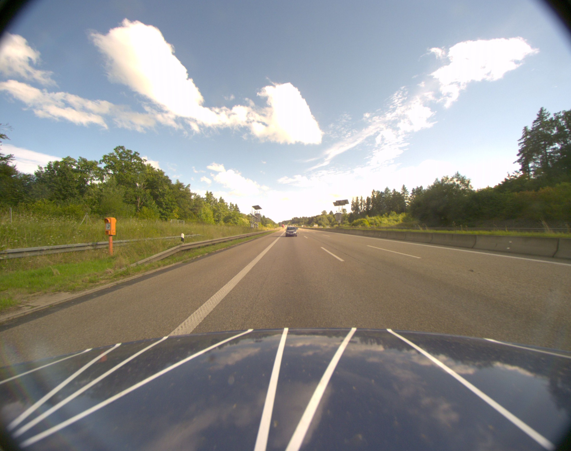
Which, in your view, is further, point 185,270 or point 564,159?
point 564,159

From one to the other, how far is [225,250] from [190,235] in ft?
18.1

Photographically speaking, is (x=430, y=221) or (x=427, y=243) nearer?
(x=427, y=243)

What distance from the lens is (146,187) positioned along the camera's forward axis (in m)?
63.9

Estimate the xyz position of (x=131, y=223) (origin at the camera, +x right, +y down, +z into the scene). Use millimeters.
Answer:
(-13775, -398, 17807)

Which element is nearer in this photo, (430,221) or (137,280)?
(137,280)

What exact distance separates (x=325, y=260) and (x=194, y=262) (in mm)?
6446

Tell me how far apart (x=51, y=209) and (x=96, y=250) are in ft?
42.8

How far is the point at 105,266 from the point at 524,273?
14848mm

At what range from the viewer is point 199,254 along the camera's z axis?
11.9 m

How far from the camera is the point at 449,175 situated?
142 feet

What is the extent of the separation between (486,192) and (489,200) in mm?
1995

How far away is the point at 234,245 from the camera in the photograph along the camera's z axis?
1820 cm

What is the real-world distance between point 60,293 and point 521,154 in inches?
4483

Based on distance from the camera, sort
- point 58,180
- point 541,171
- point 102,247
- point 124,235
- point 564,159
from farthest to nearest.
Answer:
point 564,159, point 541,171, point 58,180, point 124,235, point 102,247

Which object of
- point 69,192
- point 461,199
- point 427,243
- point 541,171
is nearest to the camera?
point 427,243

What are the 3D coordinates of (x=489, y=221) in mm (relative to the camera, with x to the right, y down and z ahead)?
(35212, -1041, 34783)

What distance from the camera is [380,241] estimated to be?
62.6 feet

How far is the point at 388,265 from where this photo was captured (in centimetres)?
817

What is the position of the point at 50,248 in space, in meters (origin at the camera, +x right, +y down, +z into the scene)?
(-10.76, 0.96, 9.14)

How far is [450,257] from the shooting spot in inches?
377

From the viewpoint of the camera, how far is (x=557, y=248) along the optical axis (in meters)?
8.03

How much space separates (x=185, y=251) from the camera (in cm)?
1072
